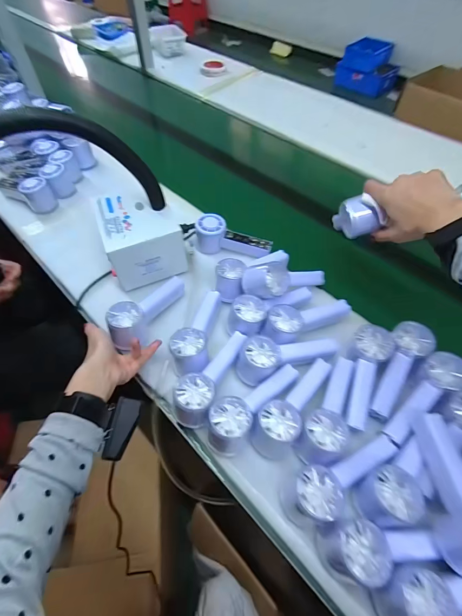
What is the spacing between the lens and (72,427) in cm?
33.5

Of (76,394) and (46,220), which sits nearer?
(76,394)

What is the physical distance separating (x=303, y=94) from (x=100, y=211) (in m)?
0.801

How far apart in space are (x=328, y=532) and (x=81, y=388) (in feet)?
1.086

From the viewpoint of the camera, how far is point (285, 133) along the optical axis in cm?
95.5

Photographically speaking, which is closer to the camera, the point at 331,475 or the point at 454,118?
the point at 331,475

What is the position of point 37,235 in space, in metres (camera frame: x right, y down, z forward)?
(-0.401, -0.151, 0.640)

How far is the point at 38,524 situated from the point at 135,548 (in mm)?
487

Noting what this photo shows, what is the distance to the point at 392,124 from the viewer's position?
852 mm

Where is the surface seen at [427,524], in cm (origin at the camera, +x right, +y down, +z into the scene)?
(21.8, 24.0, 34.3)

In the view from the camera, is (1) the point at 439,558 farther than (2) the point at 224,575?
No

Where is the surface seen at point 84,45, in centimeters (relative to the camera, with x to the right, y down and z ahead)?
(-61.6, -110.3, 130.1)

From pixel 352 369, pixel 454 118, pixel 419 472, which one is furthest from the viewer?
pixel 454 118

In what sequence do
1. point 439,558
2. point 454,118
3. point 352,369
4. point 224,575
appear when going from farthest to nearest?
1. point 454,118
2. point 224,575
3. point 352,369
4. point 439,558

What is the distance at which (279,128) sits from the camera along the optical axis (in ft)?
3.159

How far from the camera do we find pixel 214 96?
41.33 inches

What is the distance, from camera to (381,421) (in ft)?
1.395

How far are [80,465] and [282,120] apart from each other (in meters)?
1.035

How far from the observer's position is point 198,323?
48.0 cm

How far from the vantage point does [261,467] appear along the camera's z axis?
40.1 centimetres

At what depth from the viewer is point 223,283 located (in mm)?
528

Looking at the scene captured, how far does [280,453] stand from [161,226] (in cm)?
39.4

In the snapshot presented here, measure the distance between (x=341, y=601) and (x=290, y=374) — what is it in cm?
24.8
